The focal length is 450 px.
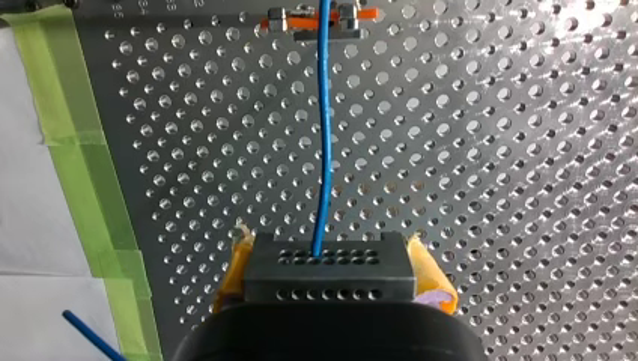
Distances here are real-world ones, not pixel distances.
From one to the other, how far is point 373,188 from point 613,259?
186mm

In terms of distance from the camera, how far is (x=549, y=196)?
0.328 m

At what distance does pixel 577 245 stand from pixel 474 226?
0.248 feet

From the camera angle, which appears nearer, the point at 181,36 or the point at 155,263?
the point at 181,36

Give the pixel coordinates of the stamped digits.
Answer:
(116, 8)

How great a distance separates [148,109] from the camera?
13.38 inches

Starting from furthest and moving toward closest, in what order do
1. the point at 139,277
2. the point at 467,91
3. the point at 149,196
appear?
the point at 139,277, the point at 149,196, the point at 467,91

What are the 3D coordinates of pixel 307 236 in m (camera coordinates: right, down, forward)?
(-0.011, 0.035, 0.362)

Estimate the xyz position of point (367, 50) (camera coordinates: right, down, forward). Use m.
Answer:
(0.032, -0.097, 0.307)

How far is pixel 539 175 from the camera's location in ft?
1.067

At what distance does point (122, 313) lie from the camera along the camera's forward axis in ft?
1.344

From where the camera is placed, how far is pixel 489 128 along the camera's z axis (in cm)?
31.6

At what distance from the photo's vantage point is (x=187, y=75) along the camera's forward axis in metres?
0.328

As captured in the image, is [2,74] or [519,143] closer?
[519,143]

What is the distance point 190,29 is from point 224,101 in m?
0.053

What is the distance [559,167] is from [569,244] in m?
0.062

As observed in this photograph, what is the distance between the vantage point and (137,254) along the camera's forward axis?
15.18 inches

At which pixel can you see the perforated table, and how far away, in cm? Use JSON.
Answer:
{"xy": [489, 187], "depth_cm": 33.1}

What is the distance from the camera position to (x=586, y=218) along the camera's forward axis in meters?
0.331
